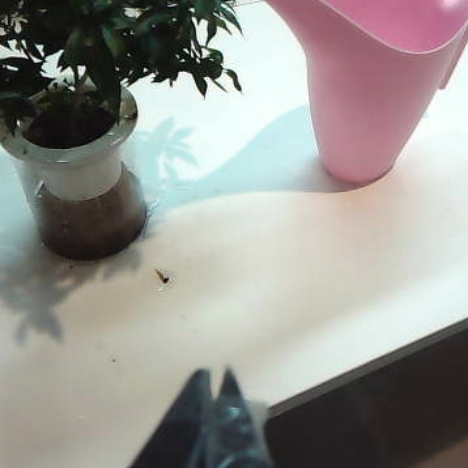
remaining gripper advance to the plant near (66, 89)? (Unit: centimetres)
~38.9 cm

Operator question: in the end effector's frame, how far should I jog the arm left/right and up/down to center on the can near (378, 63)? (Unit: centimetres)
right by 9.3 cm, down by 9.1 cm

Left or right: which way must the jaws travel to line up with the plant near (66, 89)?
left

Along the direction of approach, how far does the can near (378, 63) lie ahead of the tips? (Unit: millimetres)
~402 mm

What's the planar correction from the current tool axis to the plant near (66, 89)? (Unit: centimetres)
left by 16.5 cm, down by 11.0 cm

